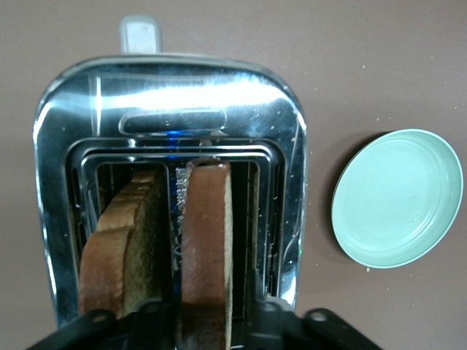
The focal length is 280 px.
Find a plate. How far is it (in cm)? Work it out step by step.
Pixel: (398, 197)
Edge pixels: (344, 251), (450, 146)
Span in pixels = √((450 - 344)² + (251 - 146)²) = 149 px
True span ≈ 19.7 cm
Depth = focal length × true span / span in pixels = 280 × 19.7 / 149 = 37.0 cm
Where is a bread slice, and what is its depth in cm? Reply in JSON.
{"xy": [206, 226], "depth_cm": 11.9}
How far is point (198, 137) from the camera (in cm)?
14.9
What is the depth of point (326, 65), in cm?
34.1
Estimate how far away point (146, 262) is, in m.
0.160
